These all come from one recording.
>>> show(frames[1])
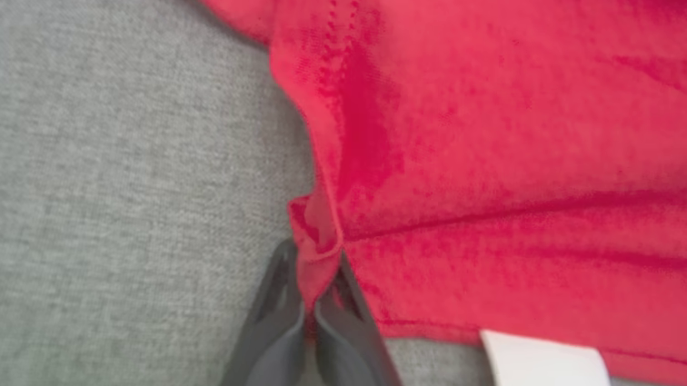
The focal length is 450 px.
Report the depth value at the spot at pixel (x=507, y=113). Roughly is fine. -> The depth of the spot at pixel (x=507, y=113) is 4 inches.
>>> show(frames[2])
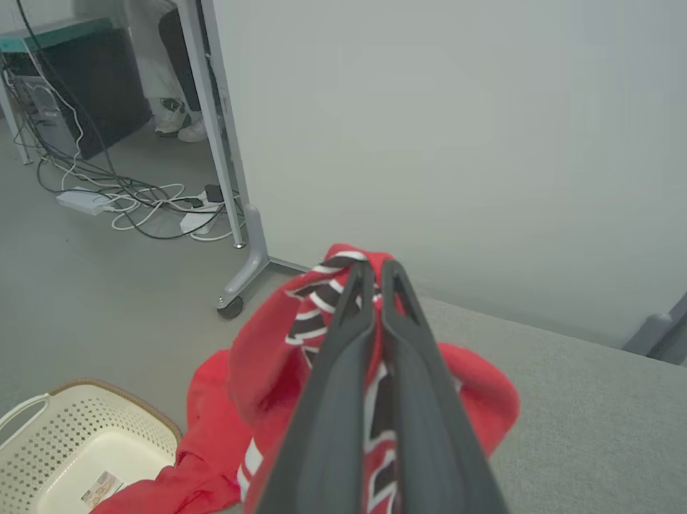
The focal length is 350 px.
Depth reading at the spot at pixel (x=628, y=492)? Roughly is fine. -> The camera sees the spot at pixel (x=628, y=492) at a depth of 12 inches.
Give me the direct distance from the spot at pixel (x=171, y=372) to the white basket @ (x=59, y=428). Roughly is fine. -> The spot at pixel (x=171, y=372) and the white basket @ (x=59, y=428) are 8 inches apart.
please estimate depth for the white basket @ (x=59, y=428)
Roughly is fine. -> As far as I can tell, the white basket @ (x=59, y=428) is 28 inches from the camera.
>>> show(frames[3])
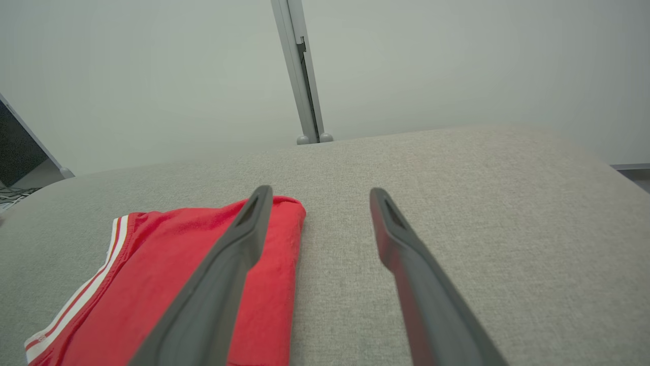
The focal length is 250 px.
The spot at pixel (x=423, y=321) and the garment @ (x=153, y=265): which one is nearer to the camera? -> Of the spot at pixel (x=423, y=321) and the garment @ (x=153, y=265), the one in front from the camera's view is the spot at pixel (x=423, y=321).
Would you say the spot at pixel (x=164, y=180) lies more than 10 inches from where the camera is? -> yes
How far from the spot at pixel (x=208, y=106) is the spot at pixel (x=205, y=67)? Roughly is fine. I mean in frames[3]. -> The real-world distance between the spot at pixel (x=205, y=67) and the spot at pixel (x=208, y=106) is approximately 4 inches.
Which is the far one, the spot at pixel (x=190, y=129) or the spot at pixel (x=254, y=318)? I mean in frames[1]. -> Comparing the spot at pixel (x=190, y=129) with the spot at pixel (x=254, y=318), the object at greater depth is the spot at pixel (x=190, y=129).
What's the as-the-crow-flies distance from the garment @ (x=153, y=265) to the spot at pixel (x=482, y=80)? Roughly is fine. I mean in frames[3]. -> distance from the garment @ (x=153, y=265) to the spot at pixel (x=482, y=80) is roughly 29 inches
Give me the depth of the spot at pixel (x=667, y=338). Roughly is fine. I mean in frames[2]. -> In camera coordinates, the spot at pixel (x=667, y=338) has a depth of 26 inches.
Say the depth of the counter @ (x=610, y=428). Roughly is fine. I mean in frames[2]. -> The distance between the lens and the counter @ (x=610, y=428) is 13 inches.
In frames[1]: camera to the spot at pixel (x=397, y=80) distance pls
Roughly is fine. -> Seen from the camera, the spot at pixel (x=397, y=80) lies at a depth of 4 inches.
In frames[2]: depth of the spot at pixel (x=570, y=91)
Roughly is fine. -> Looking through the camera, the spot at pixel (x=570, y=91) is about 19 inches away.
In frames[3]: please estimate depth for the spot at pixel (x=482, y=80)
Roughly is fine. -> The image puts the spot at pixel (x=482, y=80) at a depth of 24 inches.
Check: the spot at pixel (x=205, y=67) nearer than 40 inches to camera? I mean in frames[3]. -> yes
